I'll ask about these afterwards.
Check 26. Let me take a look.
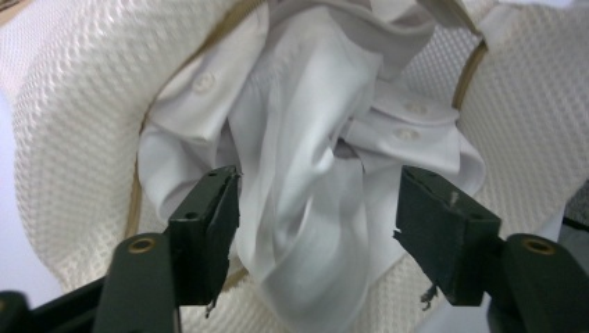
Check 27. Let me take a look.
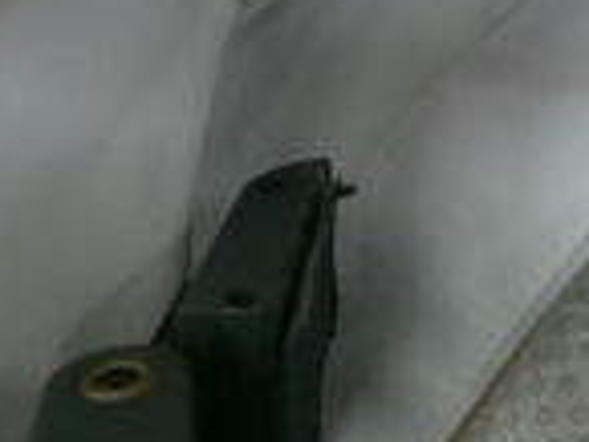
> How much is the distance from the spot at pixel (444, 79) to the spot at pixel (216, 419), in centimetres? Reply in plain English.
That's roughly 7.0 cm.
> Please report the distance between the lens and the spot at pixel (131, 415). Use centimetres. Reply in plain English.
6.9 cm from the camera.
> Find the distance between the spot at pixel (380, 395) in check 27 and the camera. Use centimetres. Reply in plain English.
12.4 cm, roughly.
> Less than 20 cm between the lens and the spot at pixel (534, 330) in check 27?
Yes
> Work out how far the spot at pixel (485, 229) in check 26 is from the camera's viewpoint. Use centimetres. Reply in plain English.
Roughly 6.7 cm from the viewpoint.
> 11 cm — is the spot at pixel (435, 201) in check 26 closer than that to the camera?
Yes
